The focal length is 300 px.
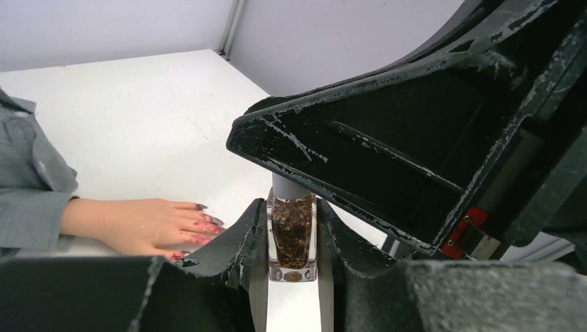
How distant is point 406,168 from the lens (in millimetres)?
104

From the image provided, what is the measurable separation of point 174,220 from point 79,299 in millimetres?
415

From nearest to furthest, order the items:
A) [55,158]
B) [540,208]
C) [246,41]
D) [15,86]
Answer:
[540,208] → [55,158] → [15,86] → [246,41]

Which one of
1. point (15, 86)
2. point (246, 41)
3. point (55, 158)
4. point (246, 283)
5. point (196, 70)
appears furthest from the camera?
point (246, 41)

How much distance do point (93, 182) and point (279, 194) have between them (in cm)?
43.4

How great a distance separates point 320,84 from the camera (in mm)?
828

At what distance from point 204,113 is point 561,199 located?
0.658 m

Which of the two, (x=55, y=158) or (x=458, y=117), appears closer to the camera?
(x=458, y=117)

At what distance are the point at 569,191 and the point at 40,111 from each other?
2.135 ft

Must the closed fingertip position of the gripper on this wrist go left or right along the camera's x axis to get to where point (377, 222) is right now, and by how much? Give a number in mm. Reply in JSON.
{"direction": "right", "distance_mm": 30}

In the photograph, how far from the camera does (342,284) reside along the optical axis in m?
0.064

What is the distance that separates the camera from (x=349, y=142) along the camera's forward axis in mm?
104

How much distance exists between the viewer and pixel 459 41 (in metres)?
0.097

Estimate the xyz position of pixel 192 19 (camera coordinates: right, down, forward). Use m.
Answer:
(-0.273, -0.393, 0.780)

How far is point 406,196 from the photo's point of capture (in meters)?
0.107

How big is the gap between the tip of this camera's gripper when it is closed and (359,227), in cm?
50.8

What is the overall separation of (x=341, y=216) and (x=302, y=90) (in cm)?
40.6

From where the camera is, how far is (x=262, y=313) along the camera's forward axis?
0.105 m

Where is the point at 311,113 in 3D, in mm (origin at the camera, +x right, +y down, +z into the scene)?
(5, -19, 103)

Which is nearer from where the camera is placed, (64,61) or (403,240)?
(403,240)

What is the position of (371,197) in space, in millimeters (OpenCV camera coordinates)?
(27, 10, 109)

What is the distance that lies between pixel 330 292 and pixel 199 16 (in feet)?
2.873

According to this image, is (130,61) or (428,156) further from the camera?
(130,61)

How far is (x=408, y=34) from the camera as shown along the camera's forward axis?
0.674m

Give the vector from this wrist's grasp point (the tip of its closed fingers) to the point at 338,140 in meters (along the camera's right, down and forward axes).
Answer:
(0.016, -0.028, -0.045)

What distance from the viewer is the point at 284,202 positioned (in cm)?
12.4

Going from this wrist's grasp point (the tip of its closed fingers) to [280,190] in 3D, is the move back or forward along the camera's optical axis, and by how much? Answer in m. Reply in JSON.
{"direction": "back", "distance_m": 0.025}
